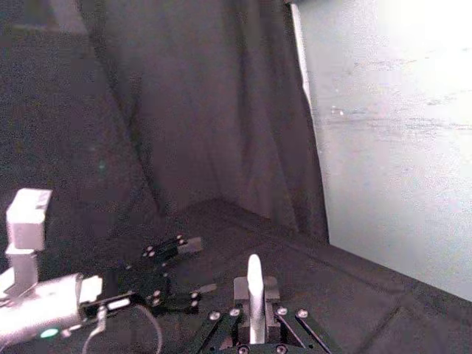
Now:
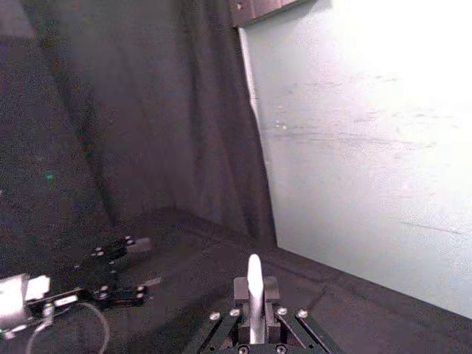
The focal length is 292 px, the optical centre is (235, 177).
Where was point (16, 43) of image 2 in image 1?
[69, 35]
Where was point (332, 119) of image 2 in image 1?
[400, 103]
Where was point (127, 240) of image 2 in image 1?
[178, 239]
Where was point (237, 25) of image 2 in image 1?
[289, 1]
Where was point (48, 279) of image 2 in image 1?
[101, 279]
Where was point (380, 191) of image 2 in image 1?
[459, 185]
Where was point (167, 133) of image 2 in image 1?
[214, 122]
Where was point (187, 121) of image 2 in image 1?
[235, 109]
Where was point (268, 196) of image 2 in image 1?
[321, 188]
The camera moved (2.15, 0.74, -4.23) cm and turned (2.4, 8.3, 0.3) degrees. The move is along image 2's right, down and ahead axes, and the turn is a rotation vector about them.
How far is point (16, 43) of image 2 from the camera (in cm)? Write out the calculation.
In image 1: (69, 35)
Lens distortion: small
Without the rotation = (69, 35) rotated by (-2.4, -8.3, -0.3) degrees = (11, 38)
Shift in x = 11 - 16 = -5 px, too small to triangulate
Depth: about 62.9 cm
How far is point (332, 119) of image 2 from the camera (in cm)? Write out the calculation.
In image 1: (400, 103)
Lens distortion: small
Without the rotation = (400, 103) rotated by (-2.4, -8.3, -0.3) degrees = (347, 120)
Shift in x = 347 - 332 = 15 px
Pixels from centre = 347 - 235 = 112 px
Depth = (focal length * move right - pixels from centre * move ahead) / shift = (292 * 2.15 - 112 * (-4.23)) / 15 = (627.8 - (-473.76)) / 15 = 1101.56 / 15 = 73.4 cm
